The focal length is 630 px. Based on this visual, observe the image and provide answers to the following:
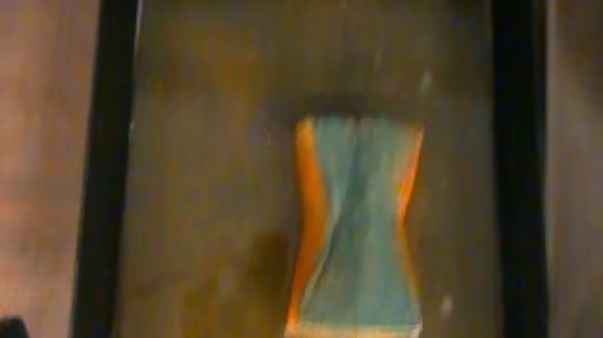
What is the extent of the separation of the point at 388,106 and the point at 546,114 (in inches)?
2.92

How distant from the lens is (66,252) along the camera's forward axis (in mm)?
284

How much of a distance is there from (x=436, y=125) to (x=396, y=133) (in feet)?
0.134

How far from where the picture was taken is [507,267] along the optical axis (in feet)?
0.938

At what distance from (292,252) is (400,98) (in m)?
0.089

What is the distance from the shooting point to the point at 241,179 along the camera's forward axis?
28.9 cm

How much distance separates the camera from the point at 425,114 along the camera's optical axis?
298 mm

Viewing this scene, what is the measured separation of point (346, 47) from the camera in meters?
0.300

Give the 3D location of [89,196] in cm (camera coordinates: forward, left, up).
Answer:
(25.3, 8.3, -1.1)

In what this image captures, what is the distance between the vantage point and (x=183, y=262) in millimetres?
283

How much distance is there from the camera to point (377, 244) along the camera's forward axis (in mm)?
259

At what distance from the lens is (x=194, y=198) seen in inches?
11.30

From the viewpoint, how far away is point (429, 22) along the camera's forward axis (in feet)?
0.998

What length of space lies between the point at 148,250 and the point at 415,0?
0.571ft

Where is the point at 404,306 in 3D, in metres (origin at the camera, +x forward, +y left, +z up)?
(0.258, -0.043, -0.056)

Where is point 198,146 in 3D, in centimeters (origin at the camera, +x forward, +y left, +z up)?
(29.0, 4.6, 1.1)

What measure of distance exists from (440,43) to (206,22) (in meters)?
0.115

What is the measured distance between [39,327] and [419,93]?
0.654ft
